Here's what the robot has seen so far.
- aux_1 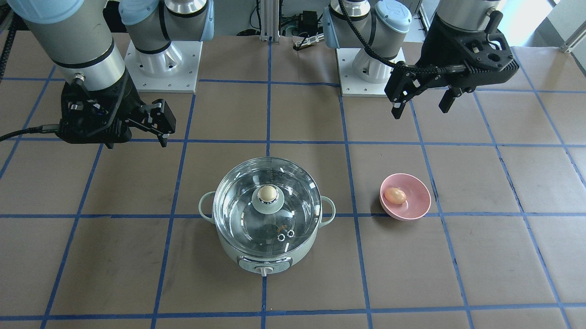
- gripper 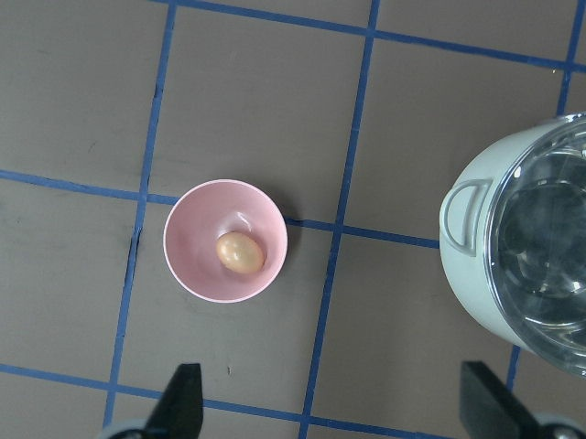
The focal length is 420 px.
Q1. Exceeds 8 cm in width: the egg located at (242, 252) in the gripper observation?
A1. no

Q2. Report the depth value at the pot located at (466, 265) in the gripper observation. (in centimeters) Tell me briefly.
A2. Roughly 42.1 cm.

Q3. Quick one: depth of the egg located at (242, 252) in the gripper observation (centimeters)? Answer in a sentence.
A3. Its depth is about 47.8 cm.

